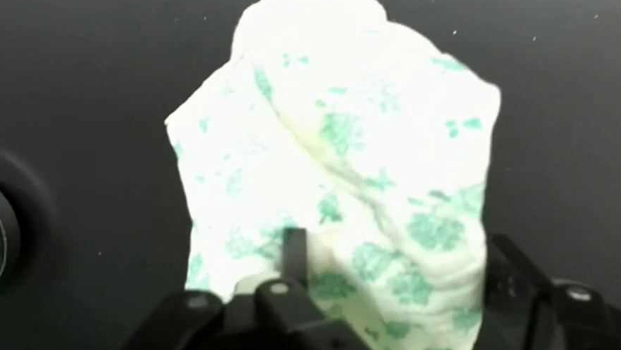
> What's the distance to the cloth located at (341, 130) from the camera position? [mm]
That's 149 mm.
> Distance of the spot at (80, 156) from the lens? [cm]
Close to 35.4 cm.
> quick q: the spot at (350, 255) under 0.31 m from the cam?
yes
